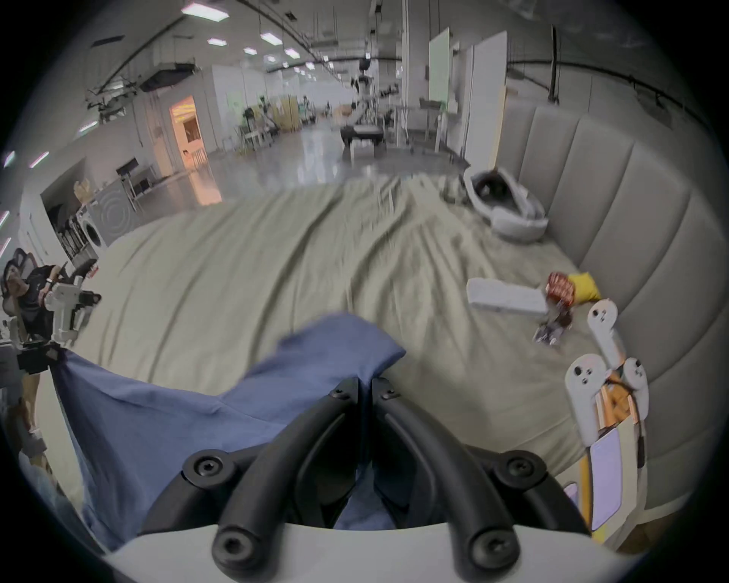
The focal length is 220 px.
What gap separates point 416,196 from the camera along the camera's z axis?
552 mm

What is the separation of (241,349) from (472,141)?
10.287 feet

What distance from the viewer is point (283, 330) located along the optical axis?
0.29 m

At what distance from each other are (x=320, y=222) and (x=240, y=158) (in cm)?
504.6

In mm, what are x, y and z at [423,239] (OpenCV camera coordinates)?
(117, -105, 413)

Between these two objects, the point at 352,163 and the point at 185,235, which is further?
the point at 352,163

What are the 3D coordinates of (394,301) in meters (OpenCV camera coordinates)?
(0.044, 0.013, 0.316)

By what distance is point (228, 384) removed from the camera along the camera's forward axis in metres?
0.23

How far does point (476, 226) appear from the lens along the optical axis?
445mm

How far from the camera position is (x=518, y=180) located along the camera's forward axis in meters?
0.49

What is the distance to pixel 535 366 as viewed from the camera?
0.23 m

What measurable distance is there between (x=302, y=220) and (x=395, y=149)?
334.2cm

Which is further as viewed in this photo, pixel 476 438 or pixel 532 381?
pixel 532 381

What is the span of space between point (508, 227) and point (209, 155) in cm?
745.6

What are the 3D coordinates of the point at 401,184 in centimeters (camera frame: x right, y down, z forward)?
(11.6, -33.5, 61.5)

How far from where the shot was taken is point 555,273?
1.018ft

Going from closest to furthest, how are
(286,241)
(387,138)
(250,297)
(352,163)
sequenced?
(250,297)
(286,241)
(352,163)
(387,138)

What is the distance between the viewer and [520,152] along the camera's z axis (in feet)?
1.46

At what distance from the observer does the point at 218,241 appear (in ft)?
1.49

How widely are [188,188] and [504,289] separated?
4918 millimetres

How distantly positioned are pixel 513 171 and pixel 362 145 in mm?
2711

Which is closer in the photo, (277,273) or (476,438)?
(476,438)

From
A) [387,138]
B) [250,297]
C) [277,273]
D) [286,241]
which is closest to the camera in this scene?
[250,297]
